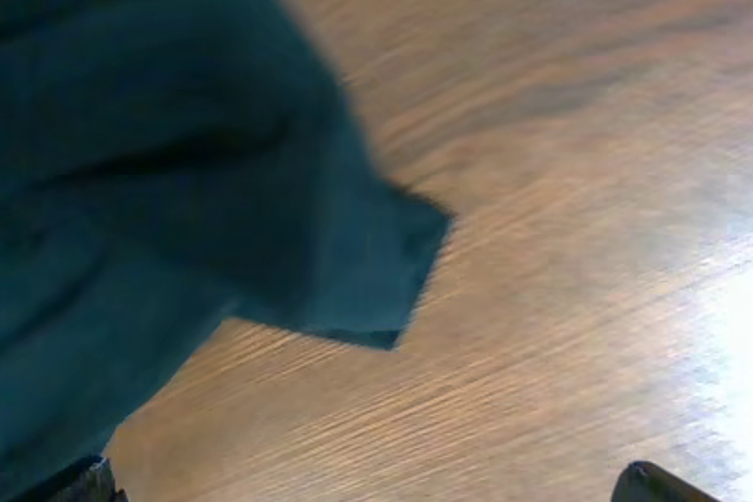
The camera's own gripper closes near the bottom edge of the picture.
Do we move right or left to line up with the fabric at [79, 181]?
Left
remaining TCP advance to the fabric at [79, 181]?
6.5 in
